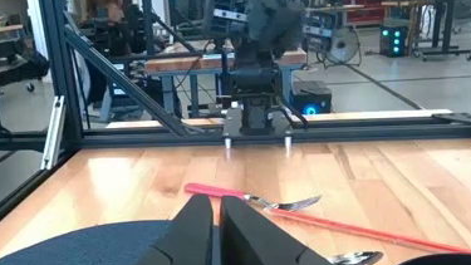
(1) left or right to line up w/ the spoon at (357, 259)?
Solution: right
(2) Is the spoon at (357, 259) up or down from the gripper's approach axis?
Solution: down
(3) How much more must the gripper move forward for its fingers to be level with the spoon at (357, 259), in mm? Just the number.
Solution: 266
